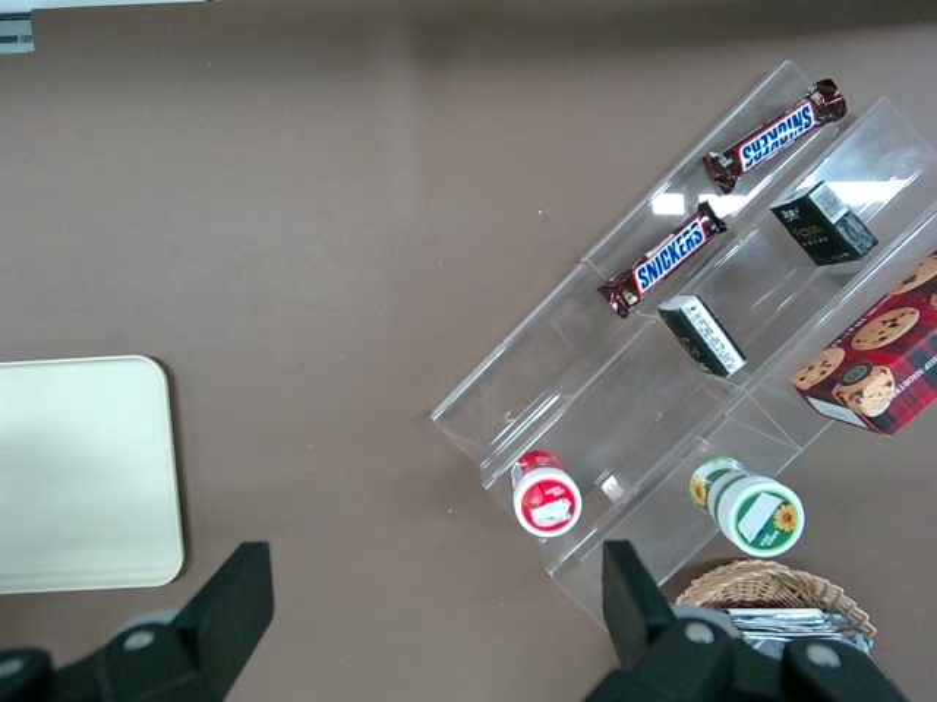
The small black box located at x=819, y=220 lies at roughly 18.7 in from the camera.
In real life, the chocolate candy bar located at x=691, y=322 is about 3.0 in long.
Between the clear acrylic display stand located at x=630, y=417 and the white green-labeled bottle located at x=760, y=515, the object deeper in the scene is the clear acrylic display stand.
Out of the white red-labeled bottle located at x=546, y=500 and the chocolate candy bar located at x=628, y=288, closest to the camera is the white red-labeled bottle.
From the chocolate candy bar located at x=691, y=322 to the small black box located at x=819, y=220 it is 5.5 in.
